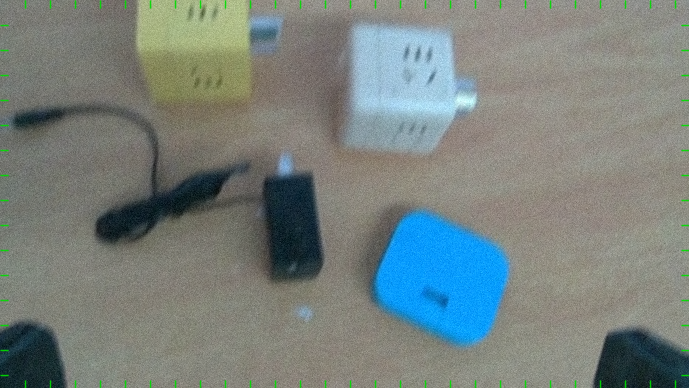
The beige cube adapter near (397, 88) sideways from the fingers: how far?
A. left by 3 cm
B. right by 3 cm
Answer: B
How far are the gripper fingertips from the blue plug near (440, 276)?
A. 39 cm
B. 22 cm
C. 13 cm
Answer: B
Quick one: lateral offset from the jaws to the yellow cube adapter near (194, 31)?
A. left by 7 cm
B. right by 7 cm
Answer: A
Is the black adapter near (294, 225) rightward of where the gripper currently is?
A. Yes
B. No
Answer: B
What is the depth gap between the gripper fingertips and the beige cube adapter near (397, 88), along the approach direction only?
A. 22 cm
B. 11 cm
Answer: A
